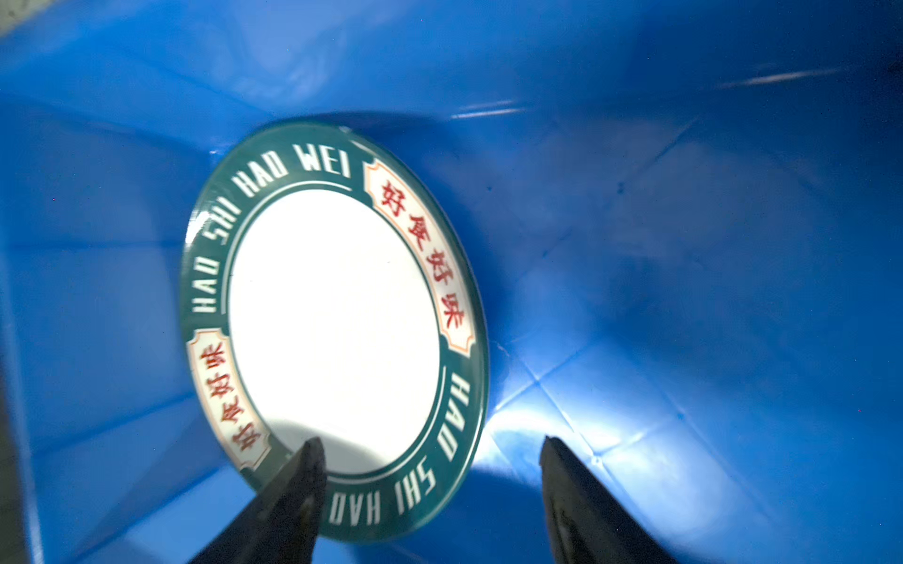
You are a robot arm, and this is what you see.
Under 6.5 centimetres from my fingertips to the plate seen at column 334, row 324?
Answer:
no
